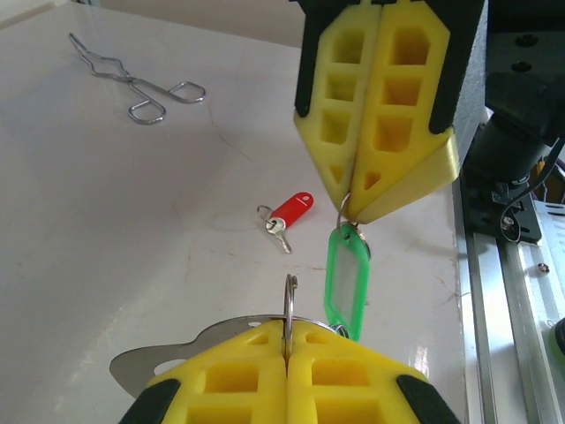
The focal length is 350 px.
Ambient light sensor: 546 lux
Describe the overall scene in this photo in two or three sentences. Two yellow-fingered grippers with black parts face each other over a pale, shiny tabletop, and a green tag hangs by a ring from the upper one. A key with a red tag and a tool with looped handles lie on the surface, while the lower gripper is around a thin, shiny metal item. Machine parts and a metal rail are visible on the right.
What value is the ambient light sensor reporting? 546 lux
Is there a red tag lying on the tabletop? Yes, a red tag is lying on the tabletop.
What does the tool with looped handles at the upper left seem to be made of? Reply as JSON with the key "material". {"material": "metal"}
Is the point located at x=346, y=283 farther from the camera than the red-headed key located at x=290, y=210, or is it the other way around? red-headed key
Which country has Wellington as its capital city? New Zealand
